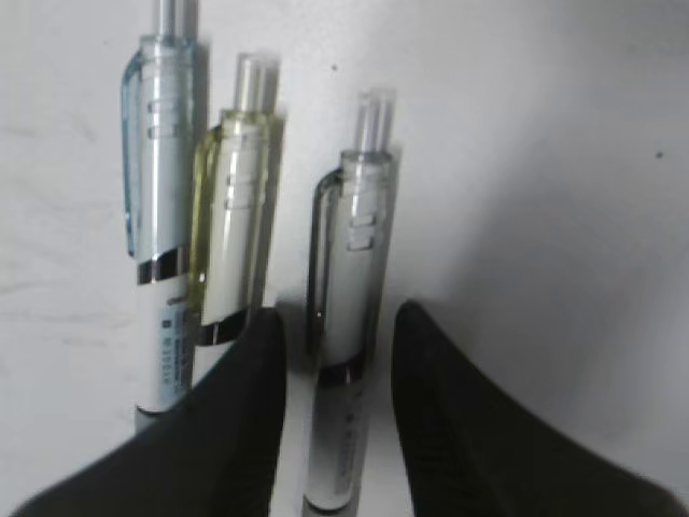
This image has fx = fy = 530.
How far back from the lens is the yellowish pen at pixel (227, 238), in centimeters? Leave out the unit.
9.9
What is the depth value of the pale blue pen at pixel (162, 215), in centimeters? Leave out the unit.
9.8
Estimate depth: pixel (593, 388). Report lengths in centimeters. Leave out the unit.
10.1
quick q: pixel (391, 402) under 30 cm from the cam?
yes
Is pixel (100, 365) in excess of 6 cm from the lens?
yes
